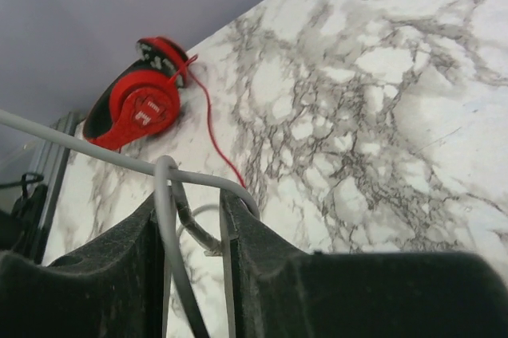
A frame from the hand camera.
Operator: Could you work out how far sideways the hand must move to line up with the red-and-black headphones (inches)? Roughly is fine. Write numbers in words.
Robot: Left: three inches.
